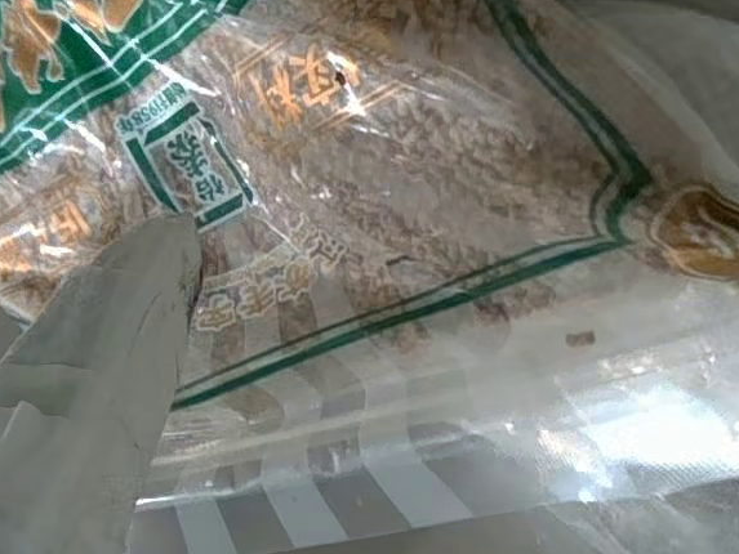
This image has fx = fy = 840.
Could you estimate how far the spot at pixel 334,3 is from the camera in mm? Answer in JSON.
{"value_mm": 182}

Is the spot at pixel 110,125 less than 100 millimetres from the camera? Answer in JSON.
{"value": false}

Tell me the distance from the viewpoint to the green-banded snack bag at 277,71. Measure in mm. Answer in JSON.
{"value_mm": 192}

